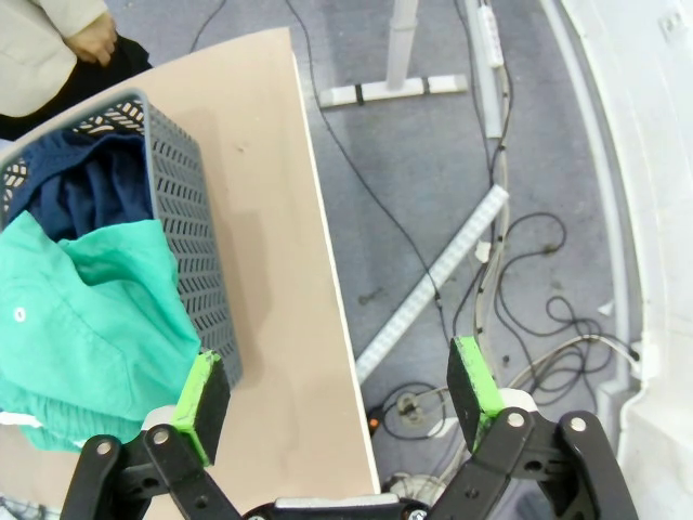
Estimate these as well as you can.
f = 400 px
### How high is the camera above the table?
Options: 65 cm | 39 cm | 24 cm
39 cm

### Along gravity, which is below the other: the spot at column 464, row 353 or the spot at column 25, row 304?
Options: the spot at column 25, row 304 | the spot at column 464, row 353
the spot at column 25, row 304

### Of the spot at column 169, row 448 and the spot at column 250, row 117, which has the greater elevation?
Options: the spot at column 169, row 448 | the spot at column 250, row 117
the spot at column 169, row 448

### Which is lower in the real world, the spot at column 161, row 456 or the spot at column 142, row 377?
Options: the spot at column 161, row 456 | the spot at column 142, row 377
the spot at column 142, row 377

